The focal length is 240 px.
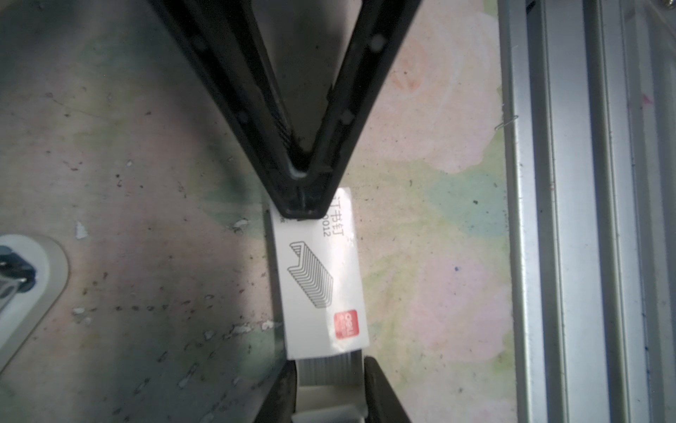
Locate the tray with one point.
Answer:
(329,399)

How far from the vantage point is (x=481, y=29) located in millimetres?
115

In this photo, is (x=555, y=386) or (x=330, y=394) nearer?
(x=330, y=394)

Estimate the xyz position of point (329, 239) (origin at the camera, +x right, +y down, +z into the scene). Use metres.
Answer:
(0.000, 0.003, 0.085)

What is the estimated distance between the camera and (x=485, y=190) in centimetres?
11.0

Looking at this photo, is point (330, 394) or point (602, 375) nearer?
point (330, 394)

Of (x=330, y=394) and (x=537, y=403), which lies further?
(x=537, y=403)

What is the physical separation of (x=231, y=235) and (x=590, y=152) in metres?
0.172

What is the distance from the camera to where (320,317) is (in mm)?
82

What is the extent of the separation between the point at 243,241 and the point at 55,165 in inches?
3.20

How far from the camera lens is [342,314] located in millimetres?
83

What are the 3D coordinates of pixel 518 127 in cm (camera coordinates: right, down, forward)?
(9.0, -4.6, 11.3)

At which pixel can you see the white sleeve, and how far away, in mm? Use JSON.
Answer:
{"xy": [321, 279], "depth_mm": 84}

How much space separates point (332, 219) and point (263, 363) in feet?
0.206

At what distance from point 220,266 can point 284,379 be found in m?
0.048

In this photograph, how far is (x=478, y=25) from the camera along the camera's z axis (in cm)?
11.5

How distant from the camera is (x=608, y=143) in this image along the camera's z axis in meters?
0.115

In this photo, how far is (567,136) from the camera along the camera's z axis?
114mm

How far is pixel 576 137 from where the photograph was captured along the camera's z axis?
11.4cm
